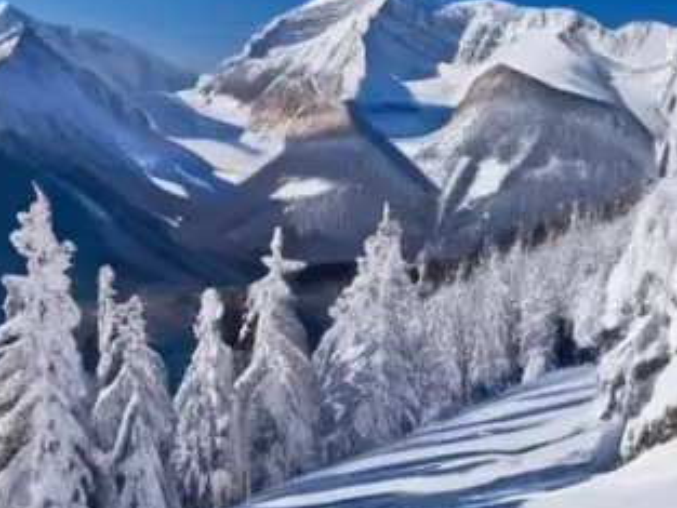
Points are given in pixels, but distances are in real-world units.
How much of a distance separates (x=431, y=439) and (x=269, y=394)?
13.7 m

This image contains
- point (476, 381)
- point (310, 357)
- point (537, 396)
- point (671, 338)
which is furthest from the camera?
point (476, 381)

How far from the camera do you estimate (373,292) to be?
5624cm

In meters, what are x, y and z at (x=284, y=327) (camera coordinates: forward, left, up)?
(49.63, 2.38, -3.16)

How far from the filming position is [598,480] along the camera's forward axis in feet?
48.1

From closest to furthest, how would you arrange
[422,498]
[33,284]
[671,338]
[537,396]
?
[671,338] → [422,498] → [33,284] → [537,396]

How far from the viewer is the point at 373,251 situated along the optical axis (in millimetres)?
56451

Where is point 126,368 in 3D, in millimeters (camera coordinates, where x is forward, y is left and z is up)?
(35907, 6718, -3653)

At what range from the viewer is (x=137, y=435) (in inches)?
1418

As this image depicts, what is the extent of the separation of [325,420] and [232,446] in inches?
330

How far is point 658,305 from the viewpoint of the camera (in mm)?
20217

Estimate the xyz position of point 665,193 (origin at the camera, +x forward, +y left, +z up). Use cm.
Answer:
(1997, -525, 100)

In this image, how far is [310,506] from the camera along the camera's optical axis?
86.2ft

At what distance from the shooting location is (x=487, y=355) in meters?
80.3

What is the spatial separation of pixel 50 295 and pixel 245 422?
18970mm

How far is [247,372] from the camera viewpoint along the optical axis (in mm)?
49692

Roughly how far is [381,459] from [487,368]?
45.6 metres

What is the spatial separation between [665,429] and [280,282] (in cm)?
3186

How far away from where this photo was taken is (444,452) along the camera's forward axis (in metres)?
31.6

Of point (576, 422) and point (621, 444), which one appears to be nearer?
point (621, 444)

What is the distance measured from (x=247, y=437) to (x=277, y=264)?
7.39m

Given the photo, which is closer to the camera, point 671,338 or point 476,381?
point 671,338
